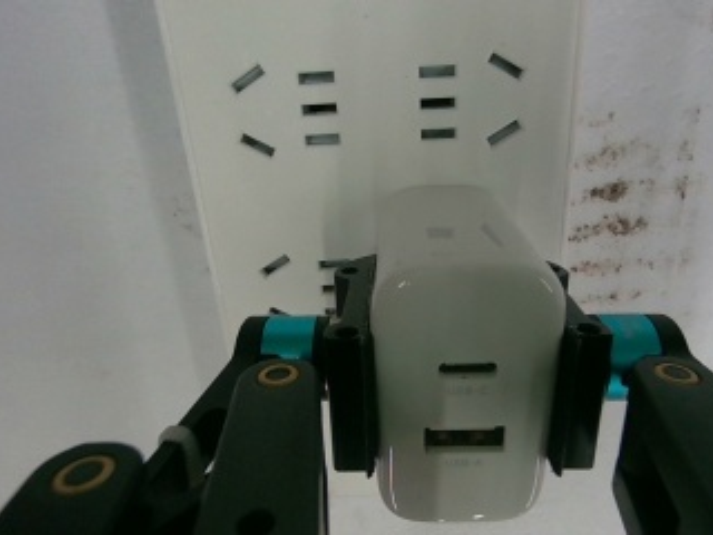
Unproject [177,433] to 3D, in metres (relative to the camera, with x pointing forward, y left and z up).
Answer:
(0.069, 0.024, -0.023)

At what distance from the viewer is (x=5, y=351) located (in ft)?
0.550

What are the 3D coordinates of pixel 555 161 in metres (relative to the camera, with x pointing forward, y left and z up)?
(0.104, -0.044, 0.024)

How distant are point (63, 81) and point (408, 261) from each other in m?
0.116

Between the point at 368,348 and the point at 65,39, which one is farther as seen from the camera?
the point at 65,39

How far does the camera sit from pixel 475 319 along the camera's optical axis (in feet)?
0.231

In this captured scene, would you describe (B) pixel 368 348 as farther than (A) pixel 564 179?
No

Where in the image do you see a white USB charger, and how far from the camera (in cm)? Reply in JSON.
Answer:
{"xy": [471, 357], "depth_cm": 7.3}

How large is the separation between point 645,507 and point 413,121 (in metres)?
0.081

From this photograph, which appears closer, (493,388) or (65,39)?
(493,388)

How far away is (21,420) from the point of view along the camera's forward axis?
179 millimetres

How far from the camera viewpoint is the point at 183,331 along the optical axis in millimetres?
160

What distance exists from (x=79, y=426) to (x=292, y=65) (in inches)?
5.92

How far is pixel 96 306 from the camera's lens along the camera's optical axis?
0.159 m

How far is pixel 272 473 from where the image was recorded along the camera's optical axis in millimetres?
54

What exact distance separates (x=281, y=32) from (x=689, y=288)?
13.8 centimetres

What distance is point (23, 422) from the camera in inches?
7.04

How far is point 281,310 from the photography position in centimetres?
12.3
